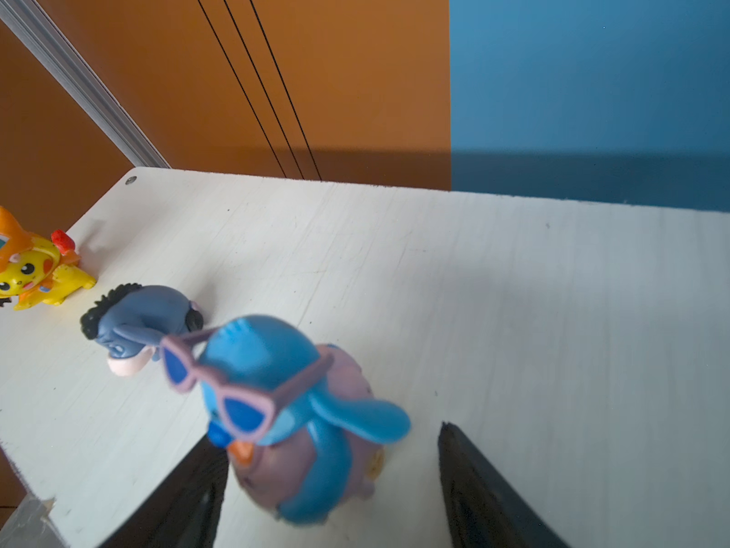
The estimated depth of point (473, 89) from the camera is 30.9 centimeters.
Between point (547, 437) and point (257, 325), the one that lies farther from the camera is point (547, 437).
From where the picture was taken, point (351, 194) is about 18.3 centimeters away.
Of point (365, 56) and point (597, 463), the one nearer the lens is point (597, 463).
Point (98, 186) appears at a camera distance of 54.8 centimeters.
